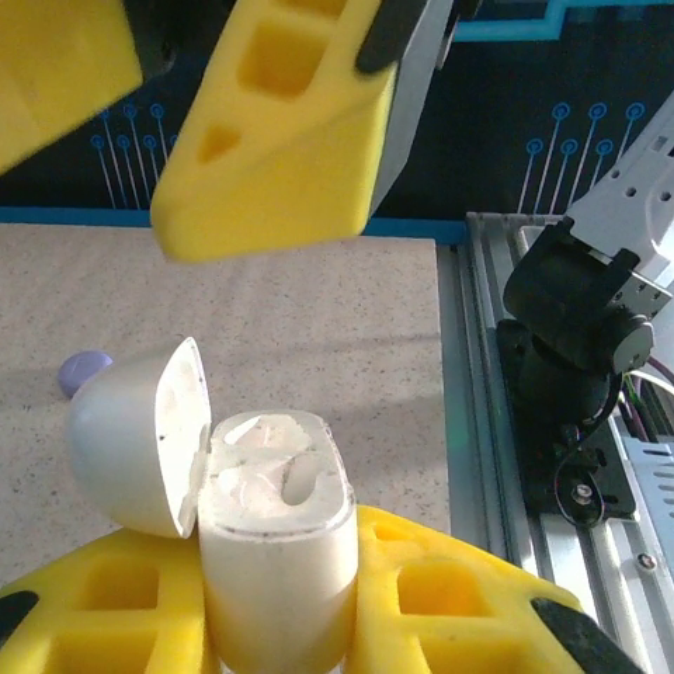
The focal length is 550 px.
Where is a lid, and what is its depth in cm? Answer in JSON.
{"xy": [139, 420], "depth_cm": 6.3}
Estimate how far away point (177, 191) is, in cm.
7.6
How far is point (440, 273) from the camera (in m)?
0.616
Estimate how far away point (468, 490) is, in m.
0.397
